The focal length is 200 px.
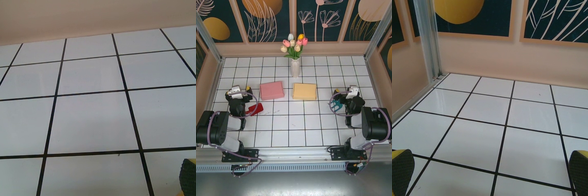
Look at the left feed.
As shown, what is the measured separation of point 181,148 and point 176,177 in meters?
0.033

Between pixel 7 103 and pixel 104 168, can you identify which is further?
pixel 7 103

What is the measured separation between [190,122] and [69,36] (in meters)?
0.334

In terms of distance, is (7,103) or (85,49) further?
(85,49)

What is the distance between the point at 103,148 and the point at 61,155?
4.4 cm

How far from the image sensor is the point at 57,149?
21.7 centimetres

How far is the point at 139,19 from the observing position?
457 mm

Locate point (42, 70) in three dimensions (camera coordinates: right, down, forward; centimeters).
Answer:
(-9.6, -4.8, 34.5)

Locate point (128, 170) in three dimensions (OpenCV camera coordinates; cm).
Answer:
(2.9, 6.8, 19.5)

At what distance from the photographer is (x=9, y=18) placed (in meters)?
0.439

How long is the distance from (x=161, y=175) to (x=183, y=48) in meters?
0.253

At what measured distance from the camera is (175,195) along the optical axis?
0.176m

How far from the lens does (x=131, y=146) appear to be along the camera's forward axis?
0.216 meters

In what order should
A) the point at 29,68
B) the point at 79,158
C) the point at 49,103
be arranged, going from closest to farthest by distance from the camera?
the point at 79,158 → the point at 49,103 → the point at 29,68

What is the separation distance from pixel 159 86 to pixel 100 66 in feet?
0.338

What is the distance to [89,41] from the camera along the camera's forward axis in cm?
41.6

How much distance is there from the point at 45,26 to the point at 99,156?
35.3 centimetres

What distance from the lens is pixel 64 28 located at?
18.06 inches

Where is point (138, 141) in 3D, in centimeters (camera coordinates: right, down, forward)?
(4.3, 4.6, 22.1)

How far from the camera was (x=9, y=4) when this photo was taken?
0.421m

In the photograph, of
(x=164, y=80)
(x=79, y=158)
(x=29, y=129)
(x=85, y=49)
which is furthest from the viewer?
(x=85, y=49)

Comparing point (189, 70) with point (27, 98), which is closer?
point (27, 98)

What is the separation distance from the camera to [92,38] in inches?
16.76
